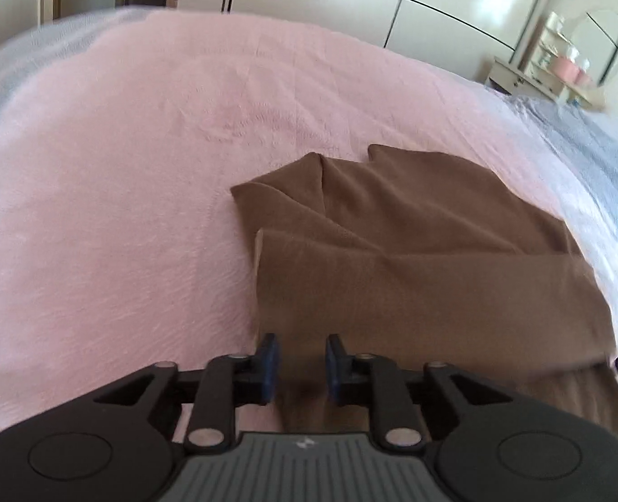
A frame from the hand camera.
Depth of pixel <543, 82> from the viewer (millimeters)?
About 1356 mm
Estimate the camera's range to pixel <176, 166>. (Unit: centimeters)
About 25.3 cm
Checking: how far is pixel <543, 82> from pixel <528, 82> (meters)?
About 0.320 m
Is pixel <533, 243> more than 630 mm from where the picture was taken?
No
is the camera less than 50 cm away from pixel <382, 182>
Yes
